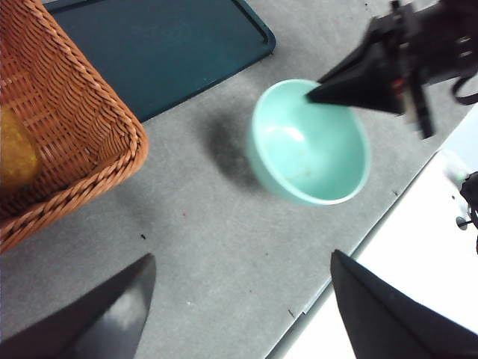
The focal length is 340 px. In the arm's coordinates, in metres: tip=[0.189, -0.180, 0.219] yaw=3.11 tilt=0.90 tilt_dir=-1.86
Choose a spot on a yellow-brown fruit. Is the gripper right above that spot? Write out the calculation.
Yellow-brown fruit: pixel (15, 154)
Where the gripper would land: (174, 322)
Error right in the picture ≈ -0.132 m
Error up in the picture ≈ 0.101 m
Picture right, in the arm's axes = (cos(yaw), sin(yaw)) = (cos(3.11), sin(3.11)) = (-1.000, 0.032)
Picture up, in the arm's axes = (-sin(yaw), cos(yaw)) = (-0.032, -1.000)
Move = error right · picture right + error up · picture up = -0.132 · (-1.000, 0.032) + 0.101 · (-0.032, -1.000) = (0.129, -0.105) m
Goal = tip + move = (0.189, -0.180) + (0.129, -0.105) = (0.318, -0.285) m
Distance to move = √(0.129² + (-0.105)²) = 0.166 m
Lined up (within 0.02 m)? 0.166 ≥ 0.02, so no
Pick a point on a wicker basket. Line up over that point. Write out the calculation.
Wicker basket: pixel (67, 113)
Where the gripper would land: (174, 322)
Error right in the picture ≈ -0.116 m
Error up in the picture ≈ 0.167 m
Picture right, in the arm's axes = (cos(yaw), sin(yaw)) = (cos(3.11), sin(3.11)) = (-1.000, 0.032)
Picture up, in the arm's axes = (-sin(yaw), cos(yaw)) = (-0.032, -1.000)
Move = error right · picture right + error up · picture up = -0.116 · (-1.000, 0.032) + 0.167 · (-0.032, -1.000) = (0.111, -0.171) m
Goal = tip + move = (0.189, -0.180) + (0.111, -0.171) = (0.300, -0.351) m
Distance to move = √(0.111² + (-0.171)²) = 0.204 m
Lined up to begin with (within 0.02 m)? 0.204 ≥ 0.02, so no
